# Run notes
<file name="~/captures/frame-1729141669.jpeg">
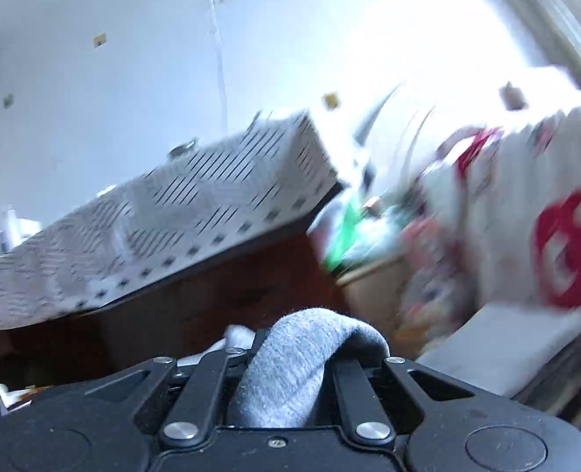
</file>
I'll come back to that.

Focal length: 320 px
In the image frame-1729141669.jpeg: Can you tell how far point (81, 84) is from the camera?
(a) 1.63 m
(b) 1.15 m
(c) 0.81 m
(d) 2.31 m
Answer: a
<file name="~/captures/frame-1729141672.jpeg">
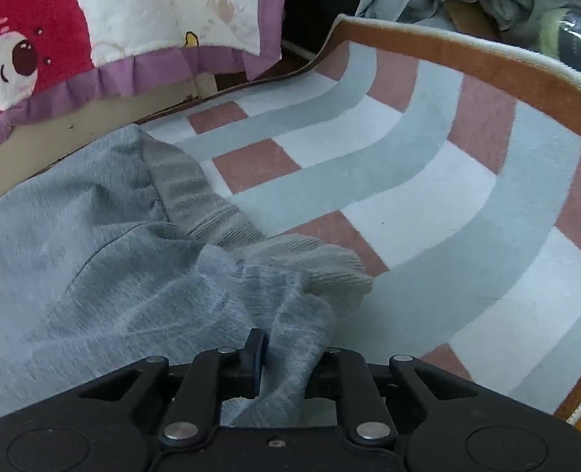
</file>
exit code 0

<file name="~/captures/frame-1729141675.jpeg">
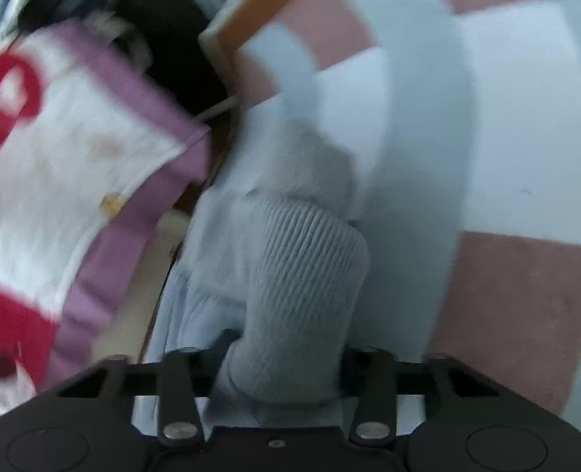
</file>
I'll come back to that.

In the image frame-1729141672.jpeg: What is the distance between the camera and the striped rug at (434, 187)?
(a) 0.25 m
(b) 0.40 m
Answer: a
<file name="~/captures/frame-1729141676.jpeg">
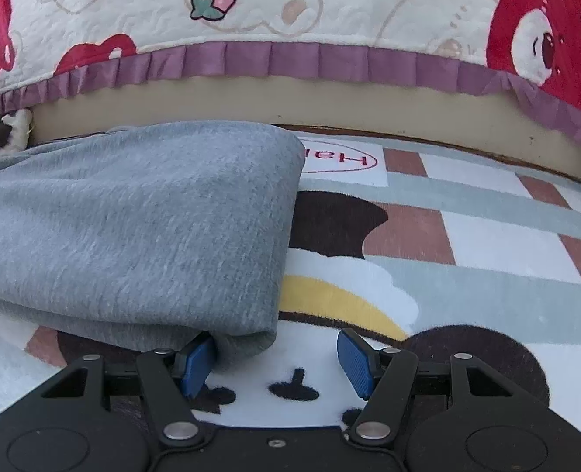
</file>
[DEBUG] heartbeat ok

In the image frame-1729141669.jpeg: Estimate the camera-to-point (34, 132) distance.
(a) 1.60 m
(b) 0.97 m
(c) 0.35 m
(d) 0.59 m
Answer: a
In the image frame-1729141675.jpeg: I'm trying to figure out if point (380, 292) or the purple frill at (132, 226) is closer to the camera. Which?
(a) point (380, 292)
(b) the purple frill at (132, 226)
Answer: a
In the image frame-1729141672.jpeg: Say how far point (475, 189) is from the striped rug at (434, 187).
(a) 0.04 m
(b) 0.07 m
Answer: a
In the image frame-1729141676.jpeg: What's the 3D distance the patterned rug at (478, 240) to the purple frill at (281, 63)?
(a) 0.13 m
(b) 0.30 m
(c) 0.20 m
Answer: b
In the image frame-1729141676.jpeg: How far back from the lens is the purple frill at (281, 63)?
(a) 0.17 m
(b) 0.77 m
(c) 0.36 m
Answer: c
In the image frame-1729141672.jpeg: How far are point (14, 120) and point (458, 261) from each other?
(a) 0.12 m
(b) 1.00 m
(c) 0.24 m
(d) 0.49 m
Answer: d
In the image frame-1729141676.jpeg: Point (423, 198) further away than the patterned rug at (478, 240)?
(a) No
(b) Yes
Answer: b
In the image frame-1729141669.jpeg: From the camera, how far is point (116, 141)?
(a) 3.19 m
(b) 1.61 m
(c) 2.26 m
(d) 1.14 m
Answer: b
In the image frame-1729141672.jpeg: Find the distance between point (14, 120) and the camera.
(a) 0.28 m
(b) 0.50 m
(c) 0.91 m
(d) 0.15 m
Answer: a
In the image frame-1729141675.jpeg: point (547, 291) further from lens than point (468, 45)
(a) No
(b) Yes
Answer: a
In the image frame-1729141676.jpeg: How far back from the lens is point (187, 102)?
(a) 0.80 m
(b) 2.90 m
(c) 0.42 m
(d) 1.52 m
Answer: c
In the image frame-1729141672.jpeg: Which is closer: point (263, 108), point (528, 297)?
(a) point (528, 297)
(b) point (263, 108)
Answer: a
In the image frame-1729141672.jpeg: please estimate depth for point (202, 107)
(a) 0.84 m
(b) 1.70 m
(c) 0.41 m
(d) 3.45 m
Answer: c
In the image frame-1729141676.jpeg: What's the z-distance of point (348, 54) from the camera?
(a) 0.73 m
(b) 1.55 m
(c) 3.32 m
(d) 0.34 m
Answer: d
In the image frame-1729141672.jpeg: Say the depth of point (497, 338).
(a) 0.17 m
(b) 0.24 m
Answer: a
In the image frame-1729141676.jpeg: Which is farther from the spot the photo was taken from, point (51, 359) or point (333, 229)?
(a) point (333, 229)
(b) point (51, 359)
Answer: a
